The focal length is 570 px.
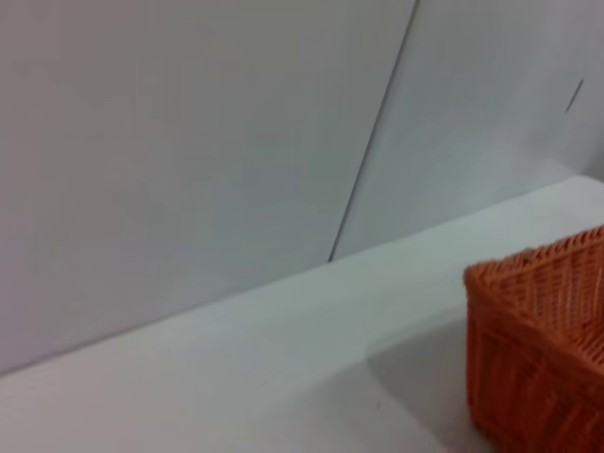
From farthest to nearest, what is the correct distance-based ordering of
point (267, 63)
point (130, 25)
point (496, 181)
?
point (496, 181), point (267, 63), point (130, 25)

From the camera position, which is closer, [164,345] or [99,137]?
[99,137]

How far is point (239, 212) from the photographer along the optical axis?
0.369 meters

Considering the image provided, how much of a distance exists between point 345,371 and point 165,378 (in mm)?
115

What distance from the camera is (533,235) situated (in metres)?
0.640

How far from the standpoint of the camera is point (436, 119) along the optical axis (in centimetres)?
47.6

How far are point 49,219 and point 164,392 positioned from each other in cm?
11.6

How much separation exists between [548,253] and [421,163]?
14.0 centimetres

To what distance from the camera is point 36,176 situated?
0.853 ft

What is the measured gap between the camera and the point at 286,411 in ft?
1.090

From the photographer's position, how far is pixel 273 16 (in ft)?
0.988

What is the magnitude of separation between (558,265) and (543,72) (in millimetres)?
248

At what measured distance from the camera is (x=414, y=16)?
0.380m

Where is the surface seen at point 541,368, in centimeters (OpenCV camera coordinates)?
(12.3, 7.0, 29.0)

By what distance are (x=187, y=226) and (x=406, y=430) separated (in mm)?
177

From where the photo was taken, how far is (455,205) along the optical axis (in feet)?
1.989

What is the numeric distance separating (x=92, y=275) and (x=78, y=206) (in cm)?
4.7

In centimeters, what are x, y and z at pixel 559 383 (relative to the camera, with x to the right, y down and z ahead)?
(12.9, 7.6, 28.4)

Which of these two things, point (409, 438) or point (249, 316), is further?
point (249, 316)

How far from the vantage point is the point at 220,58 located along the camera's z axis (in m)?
0.293

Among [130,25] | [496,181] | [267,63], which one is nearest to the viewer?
[130,25]

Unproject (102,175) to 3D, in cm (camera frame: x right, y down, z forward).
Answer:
(-9.5, -2.6, 28.3)

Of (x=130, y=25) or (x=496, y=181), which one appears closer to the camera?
(x=130, y=25)
